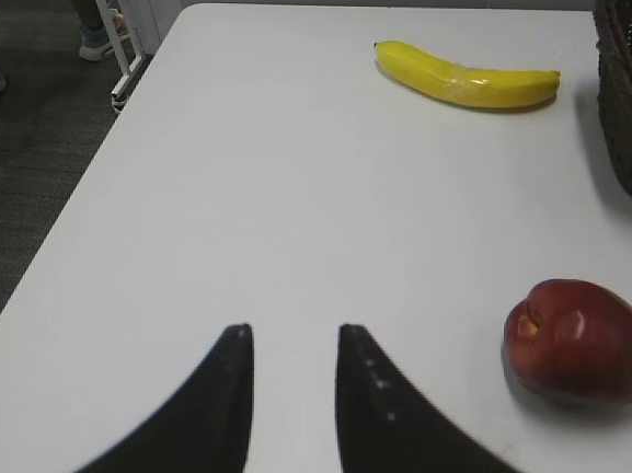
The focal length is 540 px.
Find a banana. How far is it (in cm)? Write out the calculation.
Position in the image: (469, 76)
Edge pixels: (376, 64), (554, 97)
Size in pixels = sqrt((554 - 376)^2 + (97 - 64)^2) = 181 px
True size: about 15.9 cm
Distance from the camera = focal length * true size / size in pixels = 540 * 15.9 / 181 = 47.4 cm
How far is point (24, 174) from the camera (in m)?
1.533
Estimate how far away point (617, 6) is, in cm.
44.0
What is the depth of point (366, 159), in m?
0.453
